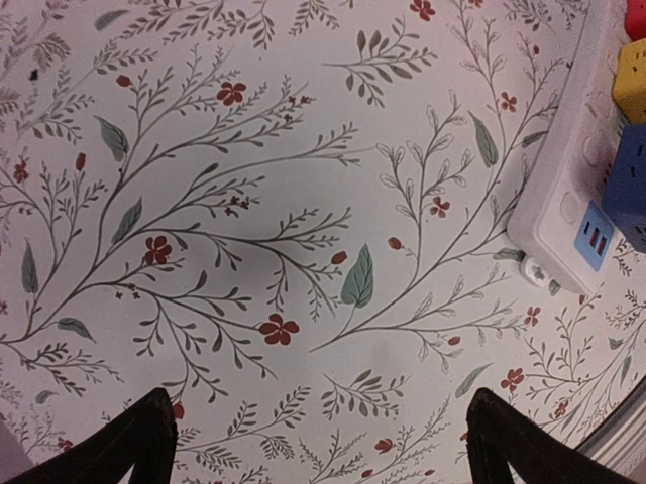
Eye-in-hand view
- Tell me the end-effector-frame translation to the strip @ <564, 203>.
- Right 5.4 inches, up 1.4 inches, forward 3.6 inches.
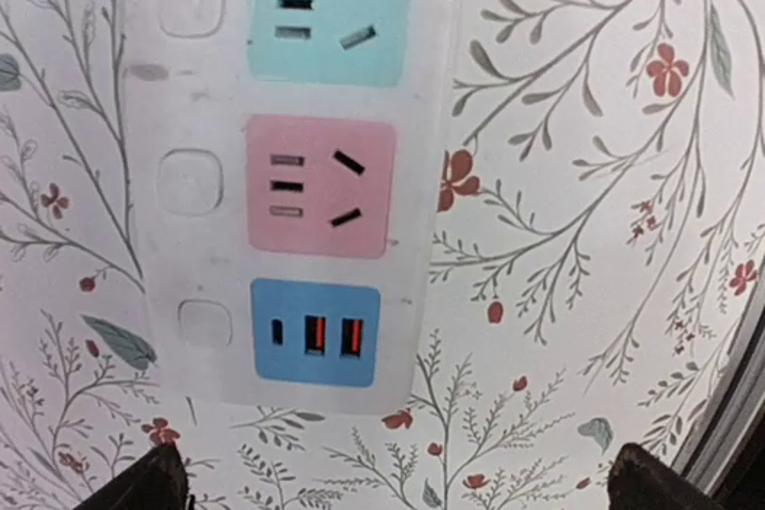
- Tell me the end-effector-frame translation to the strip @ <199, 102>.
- Left 1.8 inches, up 2.7 inches, forward 1.7 inches.
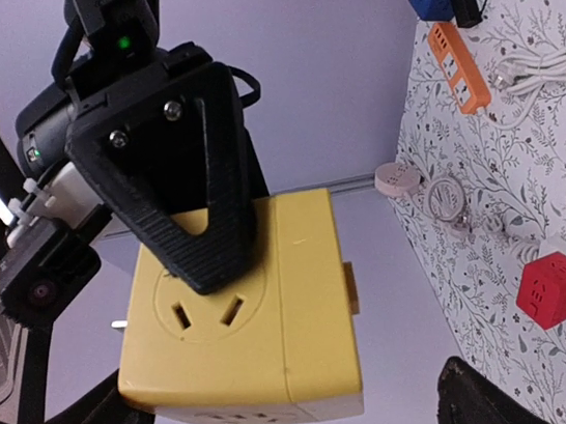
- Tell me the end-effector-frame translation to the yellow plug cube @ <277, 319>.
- Left 0.2 inches, up 1.1 inches, back 0.1 inches.
